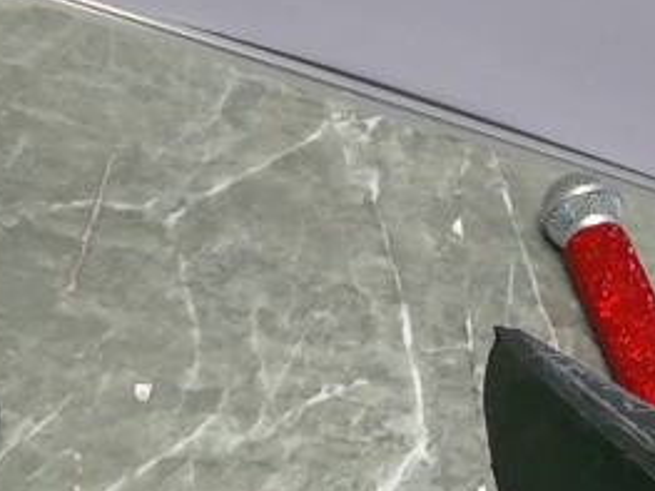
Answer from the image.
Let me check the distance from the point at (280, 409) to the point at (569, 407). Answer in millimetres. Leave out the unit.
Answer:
382
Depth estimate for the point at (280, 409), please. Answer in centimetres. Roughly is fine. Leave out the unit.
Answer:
49
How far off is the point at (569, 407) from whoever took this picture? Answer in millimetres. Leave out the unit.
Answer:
114
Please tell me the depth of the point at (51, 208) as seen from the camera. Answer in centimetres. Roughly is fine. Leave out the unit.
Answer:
51
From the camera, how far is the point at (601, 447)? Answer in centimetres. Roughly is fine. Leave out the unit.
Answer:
10
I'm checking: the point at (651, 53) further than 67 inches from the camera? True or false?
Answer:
false
